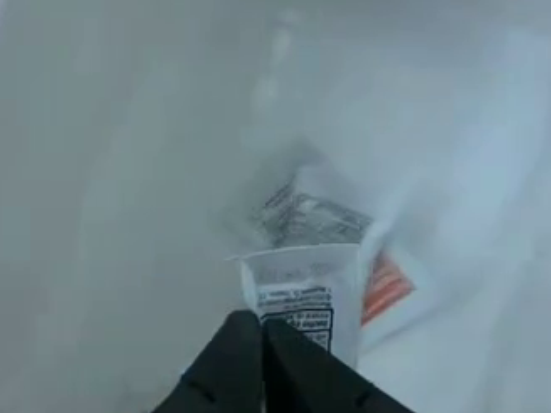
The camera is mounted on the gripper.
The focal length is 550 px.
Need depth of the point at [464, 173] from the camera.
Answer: It's 16.7 cm away.
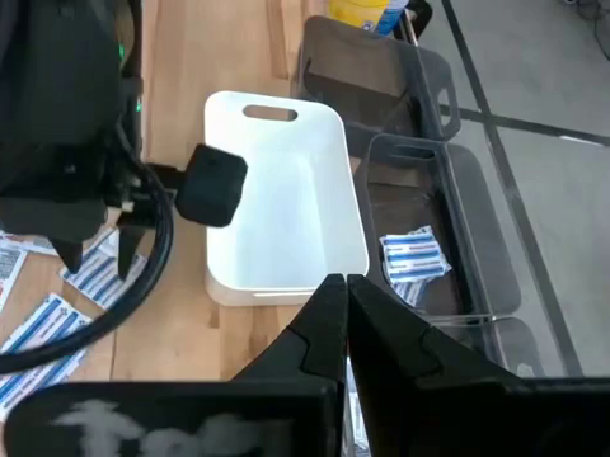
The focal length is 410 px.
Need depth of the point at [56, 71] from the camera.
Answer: It's 15.7 cm away.
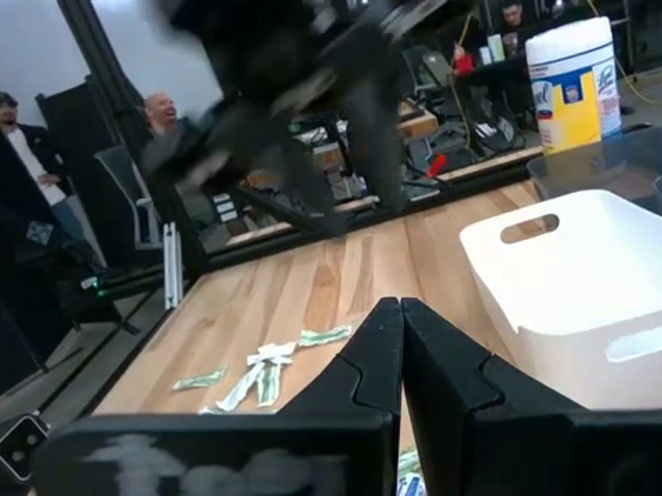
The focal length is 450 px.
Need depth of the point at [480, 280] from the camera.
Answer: It's 36.5 cm away.
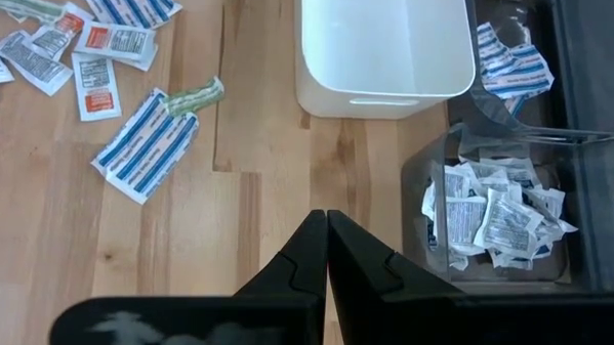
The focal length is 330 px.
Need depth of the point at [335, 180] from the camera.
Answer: It's 31.3 cm away.
